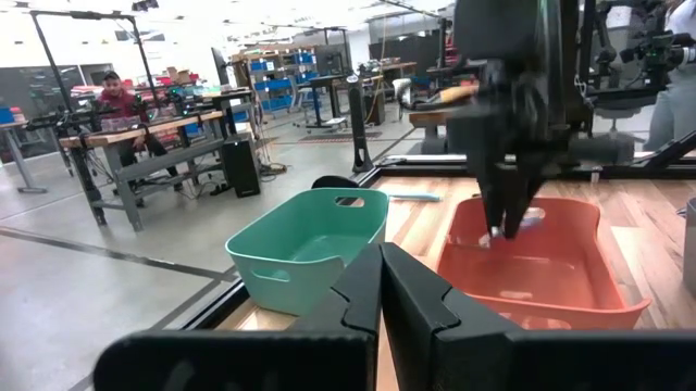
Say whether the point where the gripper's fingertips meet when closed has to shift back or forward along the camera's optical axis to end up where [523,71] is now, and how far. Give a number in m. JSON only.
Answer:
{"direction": "forward", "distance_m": 0.165}

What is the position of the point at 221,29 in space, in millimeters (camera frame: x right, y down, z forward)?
(-1824, -2394, 4943)

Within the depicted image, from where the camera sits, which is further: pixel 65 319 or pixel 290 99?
pixel 290 99

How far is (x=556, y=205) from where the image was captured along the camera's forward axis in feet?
1.292

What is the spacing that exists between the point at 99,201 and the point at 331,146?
283.5cm

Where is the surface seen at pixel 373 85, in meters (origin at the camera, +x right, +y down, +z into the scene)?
(0.360, -1.780, 5.500)

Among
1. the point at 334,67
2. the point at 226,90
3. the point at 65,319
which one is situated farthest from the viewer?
the point at 334,67

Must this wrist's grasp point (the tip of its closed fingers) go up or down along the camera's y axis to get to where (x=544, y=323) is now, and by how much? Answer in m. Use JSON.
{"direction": "down", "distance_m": 0.069}

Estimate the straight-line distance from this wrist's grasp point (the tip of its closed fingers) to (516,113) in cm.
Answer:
23.0

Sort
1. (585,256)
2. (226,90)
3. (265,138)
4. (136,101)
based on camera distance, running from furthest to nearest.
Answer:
(265,138) > (226,90) > (136,101) > (585,256)

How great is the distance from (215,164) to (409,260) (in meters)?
4.104

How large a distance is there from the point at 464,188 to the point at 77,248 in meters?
3.270

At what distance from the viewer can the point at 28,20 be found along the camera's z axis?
12.807 feet

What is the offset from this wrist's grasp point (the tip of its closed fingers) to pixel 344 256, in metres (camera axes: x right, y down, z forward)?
(-0.019, 0.061, 0.378)

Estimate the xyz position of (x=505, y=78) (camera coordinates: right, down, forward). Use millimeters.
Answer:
(125, -97, 283)

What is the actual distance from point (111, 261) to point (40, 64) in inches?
122.26

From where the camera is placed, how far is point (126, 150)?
311.7 centimetres

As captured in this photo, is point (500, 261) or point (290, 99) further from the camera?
point (290, 99)

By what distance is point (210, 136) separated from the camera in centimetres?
399.0

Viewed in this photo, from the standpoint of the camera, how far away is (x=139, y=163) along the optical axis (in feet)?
10.027

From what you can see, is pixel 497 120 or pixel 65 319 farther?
pixel 65 319

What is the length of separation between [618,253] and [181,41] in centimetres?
547.0

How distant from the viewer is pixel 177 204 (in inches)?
140.39

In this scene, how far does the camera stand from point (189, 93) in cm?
396.6

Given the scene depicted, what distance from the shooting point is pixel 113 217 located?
11.245 feet

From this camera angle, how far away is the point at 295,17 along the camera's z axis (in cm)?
513.8

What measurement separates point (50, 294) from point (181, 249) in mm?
786
